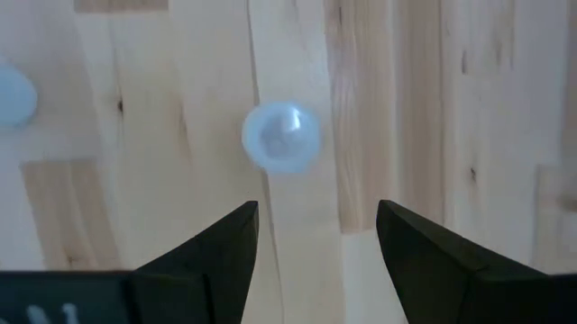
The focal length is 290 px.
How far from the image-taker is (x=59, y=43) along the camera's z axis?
155mm

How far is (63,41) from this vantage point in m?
0.15

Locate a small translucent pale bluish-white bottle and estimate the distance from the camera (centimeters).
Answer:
(280, 136), 12.0 centimeters

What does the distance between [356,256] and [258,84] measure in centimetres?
13.3

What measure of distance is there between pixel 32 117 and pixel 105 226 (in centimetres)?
7.1

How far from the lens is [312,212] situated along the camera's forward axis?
7.65 inches

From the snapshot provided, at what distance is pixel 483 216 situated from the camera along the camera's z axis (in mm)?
218

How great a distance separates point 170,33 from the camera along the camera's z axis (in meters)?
0.16

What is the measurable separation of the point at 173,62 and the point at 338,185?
0.12 metres

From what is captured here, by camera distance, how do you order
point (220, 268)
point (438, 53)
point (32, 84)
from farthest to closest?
point (438, 53), point (32, 84), point (220, 268)

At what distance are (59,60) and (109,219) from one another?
92mm

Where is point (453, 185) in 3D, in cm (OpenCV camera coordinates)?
(11.6, 1.6, 20.9)

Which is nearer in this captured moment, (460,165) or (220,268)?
(220,268)

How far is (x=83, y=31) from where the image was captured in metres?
0.16

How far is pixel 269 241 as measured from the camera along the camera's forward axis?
0.632 feet

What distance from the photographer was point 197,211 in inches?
7.15

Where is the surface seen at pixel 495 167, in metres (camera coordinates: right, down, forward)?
(0.149, 0.003, 0.212)

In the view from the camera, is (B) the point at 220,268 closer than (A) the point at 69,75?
Yes
